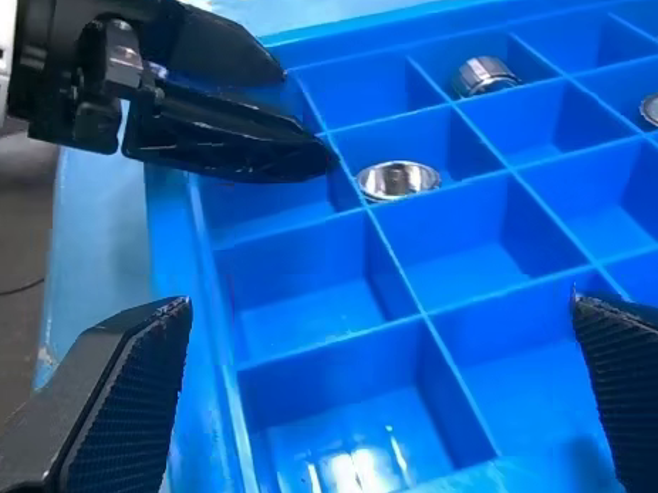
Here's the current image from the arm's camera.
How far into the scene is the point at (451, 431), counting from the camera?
~15.9 cm
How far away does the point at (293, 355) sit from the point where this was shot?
~15.1 cm
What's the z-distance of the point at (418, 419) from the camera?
~17.3 cm
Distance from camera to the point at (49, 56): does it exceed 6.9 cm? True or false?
true
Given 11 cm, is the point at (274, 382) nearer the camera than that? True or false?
false
